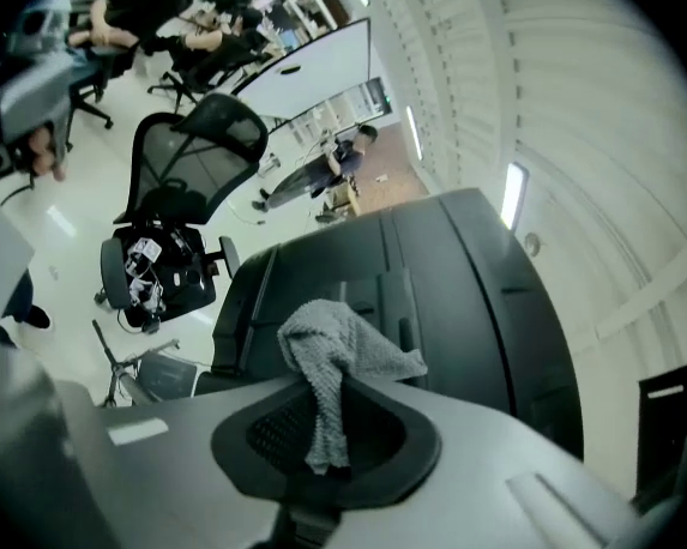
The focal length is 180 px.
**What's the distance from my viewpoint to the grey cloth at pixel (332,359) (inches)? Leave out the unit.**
3.6

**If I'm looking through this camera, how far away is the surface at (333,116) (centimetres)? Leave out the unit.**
333.1

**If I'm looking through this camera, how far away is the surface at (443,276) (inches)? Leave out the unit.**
10.9

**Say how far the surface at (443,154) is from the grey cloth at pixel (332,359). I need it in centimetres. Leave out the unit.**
426.4

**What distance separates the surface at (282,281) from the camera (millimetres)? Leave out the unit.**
437

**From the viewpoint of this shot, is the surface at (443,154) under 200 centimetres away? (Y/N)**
N

